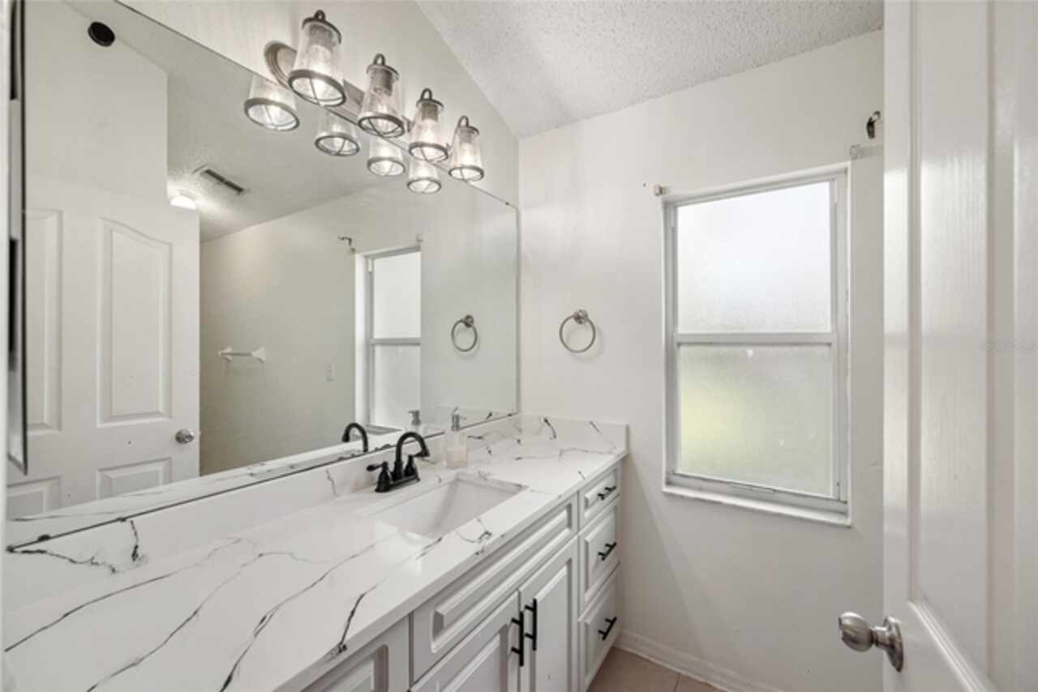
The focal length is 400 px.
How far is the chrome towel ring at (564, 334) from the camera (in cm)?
185.8
